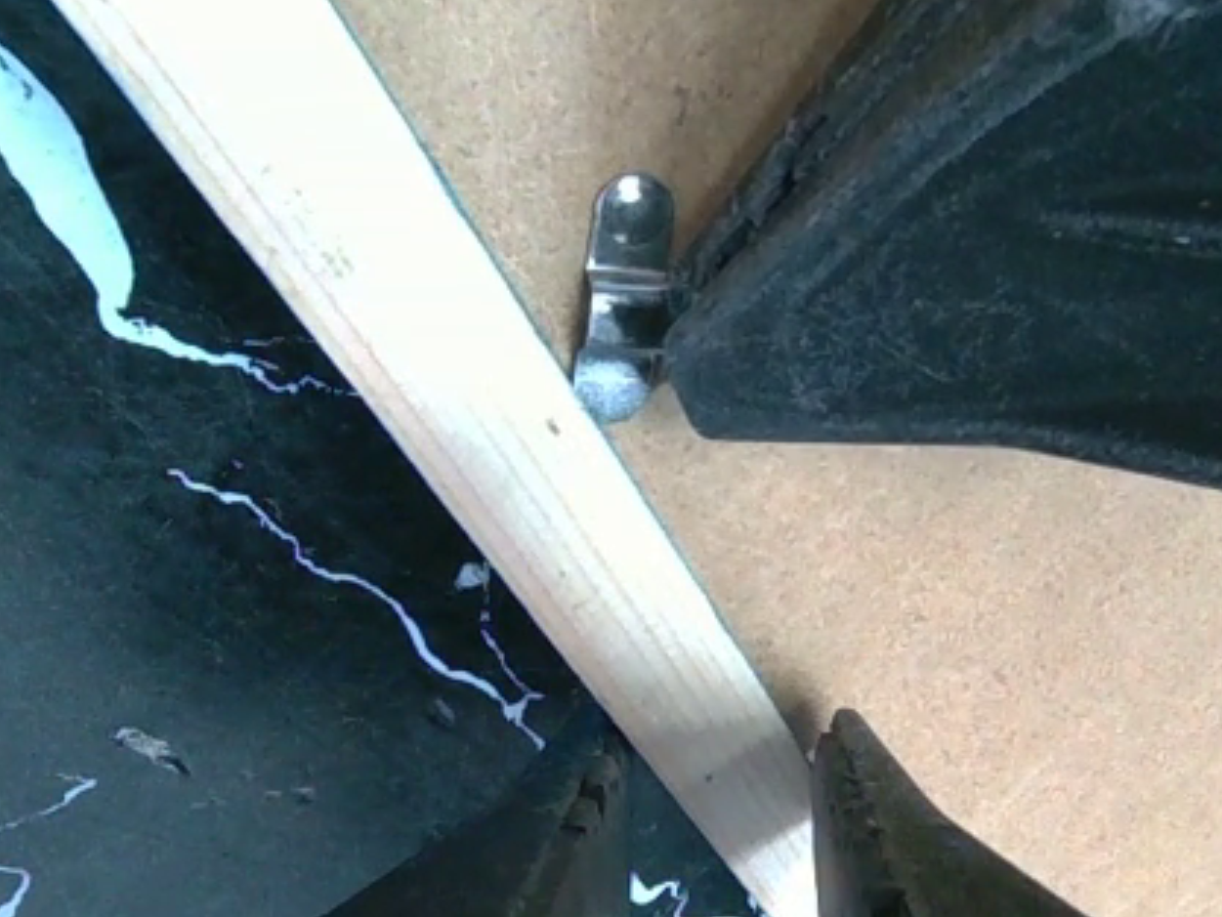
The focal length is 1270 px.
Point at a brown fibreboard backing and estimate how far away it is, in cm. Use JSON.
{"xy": [1188, 678], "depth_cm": 17.9}
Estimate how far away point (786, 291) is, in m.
0.093
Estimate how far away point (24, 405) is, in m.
0.108
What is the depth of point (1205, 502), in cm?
16.1
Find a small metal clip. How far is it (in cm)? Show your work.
Position in the image: (628, 273)
Edges: (614, 421), (643, 174)
Span in the image = √((643 - 614)² + (421 - 174)²) = 249 px
Real span ≈ 2.2 cm
Depth = focal length · real span / span in the image = 1270 · 2.2 / 249 = 11.2 cm
